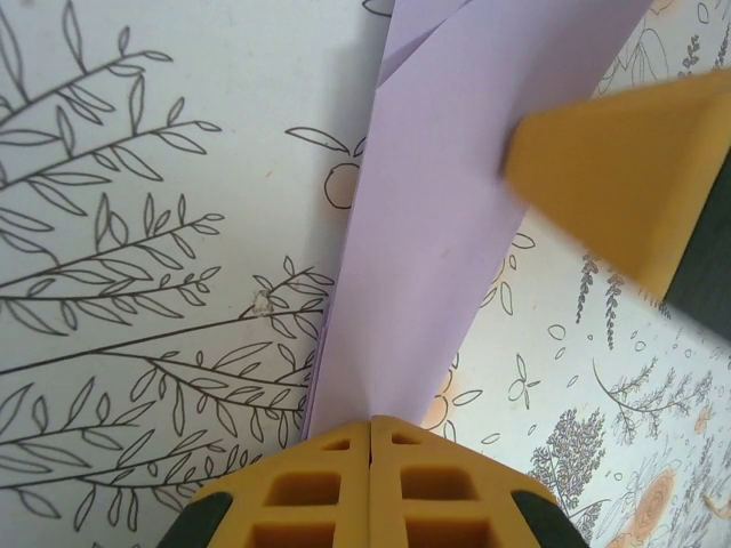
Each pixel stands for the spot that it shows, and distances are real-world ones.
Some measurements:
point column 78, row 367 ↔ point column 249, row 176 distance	36 mm.
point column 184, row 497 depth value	75 mm.
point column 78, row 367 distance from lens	61 mm.
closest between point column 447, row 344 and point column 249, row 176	Point column 249, row 176.
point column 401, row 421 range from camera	88 mm.
